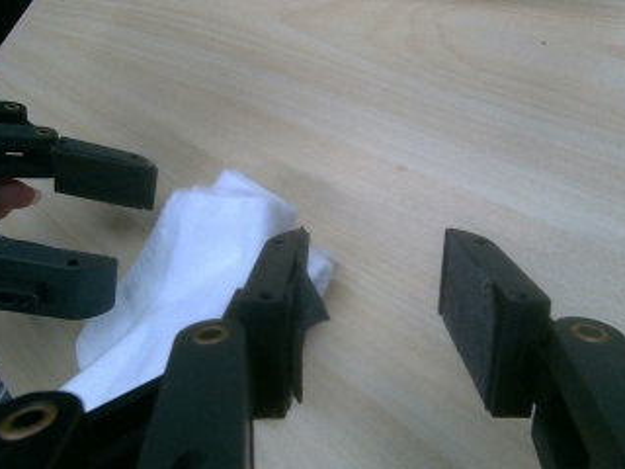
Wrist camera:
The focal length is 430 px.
What is the direct line distance between the spot at pixel (508, 339) and the spot at pixel (278, 182) in cm?
~13.9 cm
What is the direct line distance between the spot at pixel (524, 319) and the spot at pixel (391, 434) in cm?
~8.9 cm
What is the direct line distance between the spot at pixel (116, 219) and the spot at pixel (280, 387) in cm?
~19.3 cm
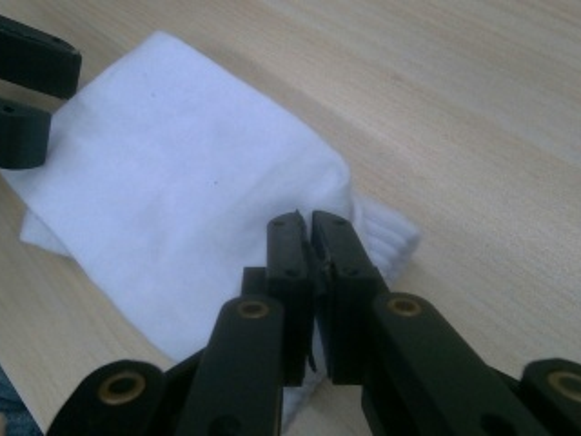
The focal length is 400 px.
What is the direct line distance between the spot at pixel (558, 157) and the spot at pixel (387, 329) in cm?
~9.4 cm
What is the direct line distance between the spot at pixel (387, 257) and the spot at pixel (26, 48) in cm?
~15.9 cm
What is the direct line distance between the spot at pixel (149, 320) and the spot at pixel (231, 191) in cm?
~4.6 cm
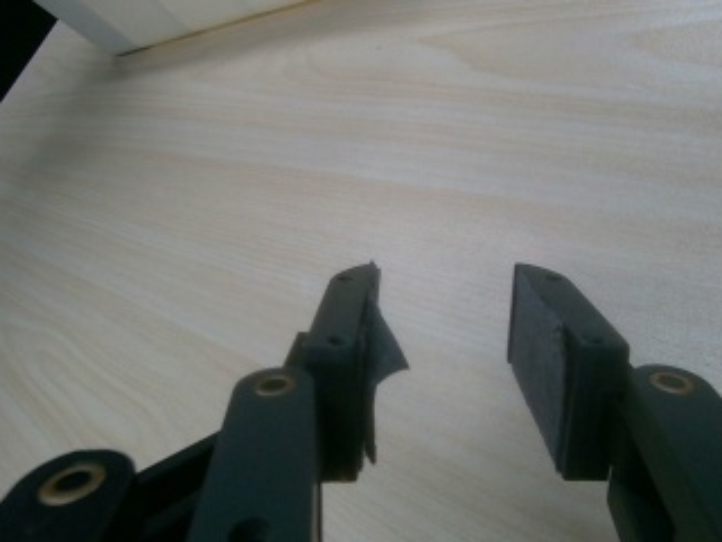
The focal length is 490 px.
What is the direct line distance between the spot at pixel (513, 504) and the spot at pixel (524, 466) in cm?
~1.0 cm
What is the direct line distance between the spot at pixel (82, 202) and the spot at pixel (551, 482) in cm?
~29.9 cm
What is the direct line distance between the spot at pixel (404, 57) and the spot at pixel (206, 272) in cm?
~12.6 cm
